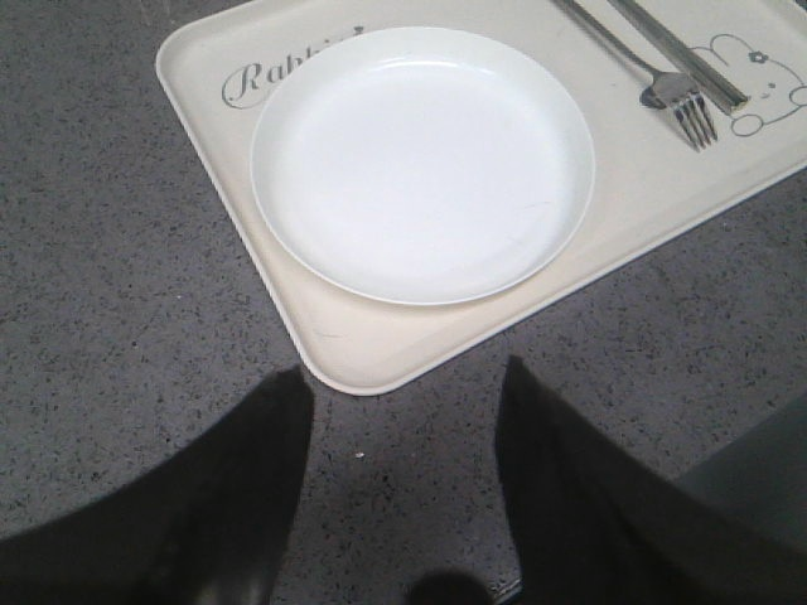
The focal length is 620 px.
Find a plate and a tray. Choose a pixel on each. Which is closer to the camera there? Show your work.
Plate: at (421, 160), depth ≈ 35.3 cm
Tray: at (220, 66), depth ≈ 38.8 cm
Depths: 35.3 < 38.8
Answer: plate
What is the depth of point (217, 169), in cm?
34.9
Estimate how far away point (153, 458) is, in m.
0.280
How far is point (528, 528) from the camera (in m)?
0.100
